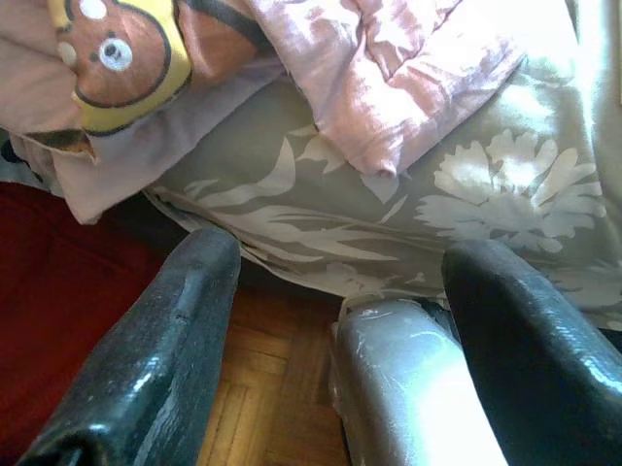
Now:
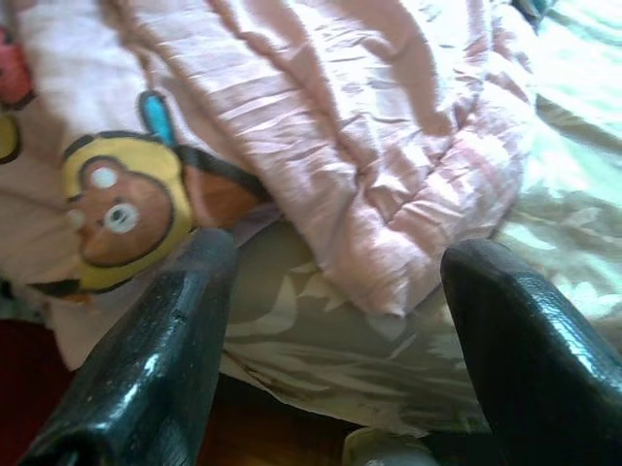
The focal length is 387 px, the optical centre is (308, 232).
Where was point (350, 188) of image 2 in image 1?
[352, 40]
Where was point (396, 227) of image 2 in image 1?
[395, 84]
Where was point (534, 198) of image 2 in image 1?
[538, 60]
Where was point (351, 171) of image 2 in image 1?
[354, 21]
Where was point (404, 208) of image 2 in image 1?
[406, 65]
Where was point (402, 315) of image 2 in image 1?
[395, 173]
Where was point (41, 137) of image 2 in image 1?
out of view
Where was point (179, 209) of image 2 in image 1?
[174, 51]
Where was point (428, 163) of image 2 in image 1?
[435, 18]
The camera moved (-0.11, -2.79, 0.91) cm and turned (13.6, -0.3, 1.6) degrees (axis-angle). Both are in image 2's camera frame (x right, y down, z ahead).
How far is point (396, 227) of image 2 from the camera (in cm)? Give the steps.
In image 1: (395, 84)
Lens distortion: small
Corrected for the turn = (395, 84) rotated by (-13.6, 0.3, -1.6) degrees = (389, 180)
Parallax in y = 180 - 227 = -47 px
Pixels from centre = 180 - 232 = -52 px
Depth = (focal length × move down - pixels from centre × move ahead) / parallax = (387 × (-2.79) - (-52) × 0.91) / (-47) = (-1079.73 - (-47.32)) / (-47) = -1032.41 / (-47) = 22.0 cm
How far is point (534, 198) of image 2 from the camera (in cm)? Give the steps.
In image 1: (538, 60)
Lens distortion: too large to triangulate
Estimated depth ≈ 23.4 cm
